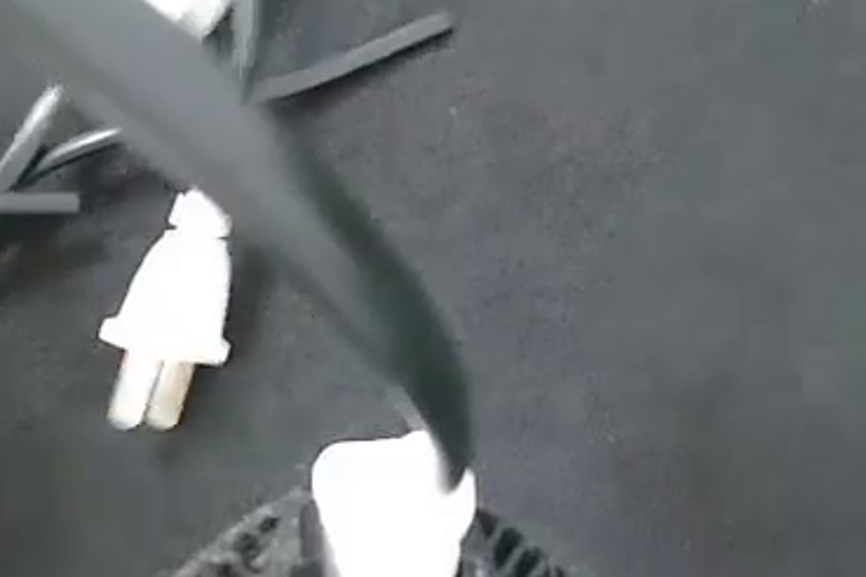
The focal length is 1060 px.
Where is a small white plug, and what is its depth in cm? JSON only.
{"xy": [170, 324], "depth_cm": 20.0}
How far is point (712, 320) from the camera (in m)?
0.223
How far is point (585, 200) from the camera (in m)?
0.226
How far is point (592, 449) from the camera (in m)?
0.217
